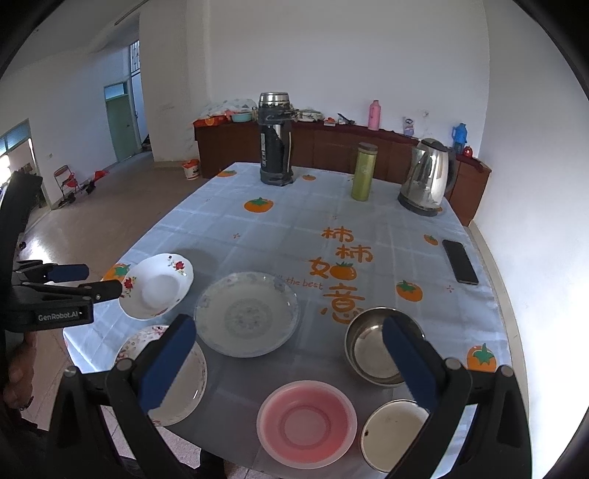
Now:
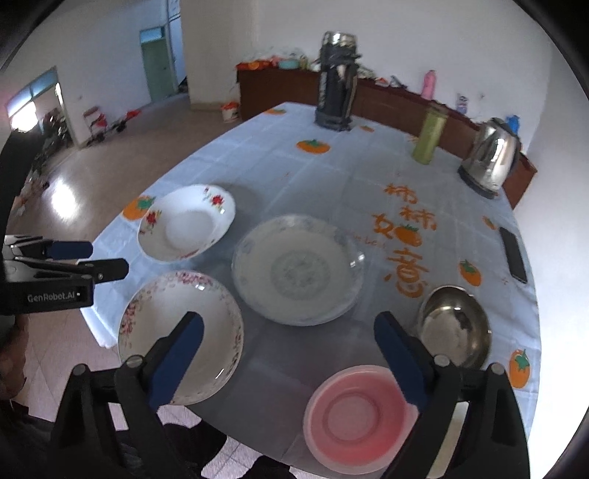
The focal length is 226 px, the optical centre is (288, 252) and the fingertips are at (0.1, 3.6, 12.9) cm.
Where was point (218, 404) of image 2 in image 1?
[195, 425]
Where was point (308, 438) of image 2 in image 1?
[264, 443]
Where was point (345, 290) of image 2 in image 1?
[284, 327]
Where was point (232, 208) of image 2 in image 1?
[191, 271]
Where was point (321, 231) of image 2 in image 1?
[263, 282]
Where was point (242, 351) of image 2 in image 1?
[207, 380]
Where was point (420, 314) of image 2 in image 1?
[344, 336]
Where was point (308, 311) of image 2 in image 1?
[256, 346]
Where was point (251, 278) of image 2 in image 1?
[210, 325]
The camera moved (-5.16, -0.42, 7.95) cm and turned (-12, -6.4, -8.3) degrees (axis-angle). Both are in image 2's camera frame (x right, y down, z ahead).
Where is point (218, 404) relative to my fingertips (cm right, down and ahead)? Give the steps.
In image 1: (195, 425)
Lens distortion: too large to triangulate
Depth ≈ 20.7 cm
Right of the camera ≈ -7.9 cm
Down from the camera ≈ 17.5 cm
Offset = (right, down, depth) - fingertips = (-7.9, 17.5, 20.7) - (0.1, 3.6, 12.9) = (-8.0, 13.9, 7.8) cm
Between the fingers? no
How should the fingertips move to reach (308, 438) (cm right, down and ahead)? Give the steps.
In image 1: (264, 443)
Lens distortion: significant, but it mostly cancels in the depth
Corrected for the turn = (264, 443) rotated by (12, 6.4, 8.3) degrees = (270, 369)
Shift in y = 369 - 438 = -69 px
Pixels from centre = 369 - 252 = 117 px
Depth = (focal length * move down - pixels from centre * move ahead) / shift = (226 * (-0.42) - 117 * 7.95) / (-69) = (-94.92 - 930.15) / (-69) = -1025.07 / (-69) = 14.9 cm
Right of the camera ≈ 1.8 cm
Down from the camera ≈ 16.5 cm
Offset = (right, down, depth) - fingertips = (1.8, 16.5, 14.9) - (0.1, 3.6, 12.9) = (1.7, 12.9, 2.0) cm
Between the fingers? no
